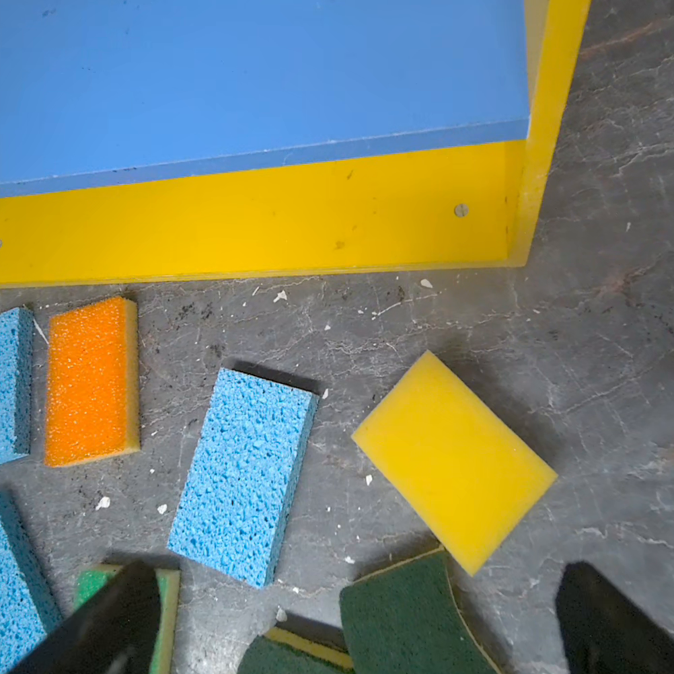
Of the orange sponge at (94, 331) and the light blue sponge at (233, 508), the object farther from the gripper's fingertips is the orange sponge.
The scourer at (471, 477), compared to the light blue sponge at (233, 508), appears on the right side in the image.
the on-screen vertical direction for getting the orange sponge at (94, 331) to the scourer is down
